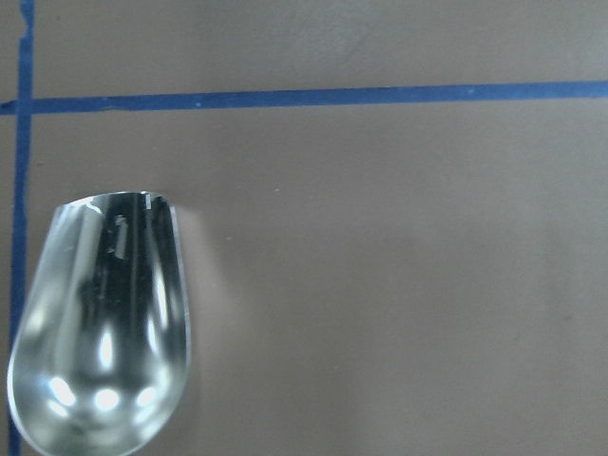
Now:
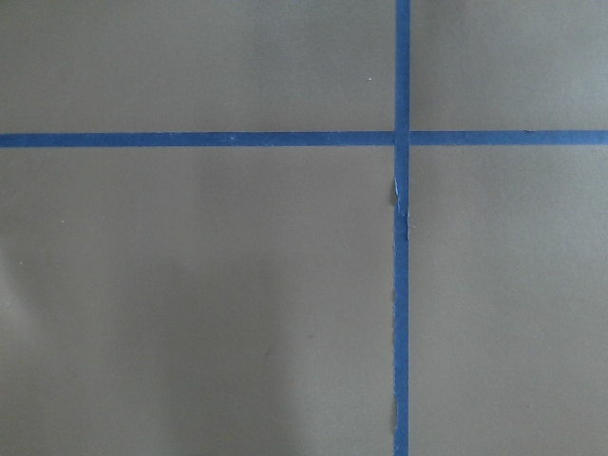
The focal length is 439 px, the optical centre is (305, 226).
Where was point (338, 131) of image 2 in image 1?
[594, 81]
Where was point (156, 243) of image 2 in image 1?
[385, 213]
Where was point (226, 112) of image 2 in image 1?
[463, 62]
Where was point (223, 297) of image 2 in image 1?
[465, 274]
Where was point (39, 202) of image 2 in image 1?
[249, 169]
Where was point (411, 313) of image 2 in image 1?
out of view
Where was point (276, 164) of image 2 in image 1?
[523, 120]
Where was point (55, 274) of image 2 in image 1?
[269, 250]
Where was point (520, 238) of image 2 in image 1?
out of view
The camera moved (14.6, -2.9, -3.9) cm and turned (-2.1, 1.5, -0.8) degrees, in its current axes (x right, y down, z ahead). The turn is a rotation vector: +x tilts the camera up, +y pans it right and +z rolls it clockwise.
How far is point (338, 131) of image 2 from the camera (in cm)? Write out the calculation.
Same point in image 1: (594, 81)
Lens distortion: small
Corrected for the turn = (594, 81) rotated by (2.1, -1.5, 0.8) degrees = (583, 70)
Parallax in x = 583 - 338 = 245 px
Pixels from centre = 583 - 305 = 278 px
Depth = (focal length * move right - pixels from centre * move ahead) / parallax = (439 * 14.6 - 278 * (-3.9)) / 245 = (6409.4 - (-1084.2)) / 245 = 7493.6 / 245 = 30.6 cm
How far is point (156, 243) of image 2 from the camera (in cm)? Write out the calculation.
Same point in image 1: (385, 213)
Lens distortion: small
Corrected for the turn = (385, 213) rotated by (2.1, -1.5, 0.8) degrees = (374, 198)
Parallax in x = 374 - 156 = 218 px
Pixels from centre = 374 - 305 = 69 px
Depth = (focal length * move right - pixels from centre * move ahead) / parallax = (439 * 14.6 - 69 * (-3.9)) / 218 = (6409.4 - (-269.1)) / 218 = 6678.5 / 218 = 30.6 cm
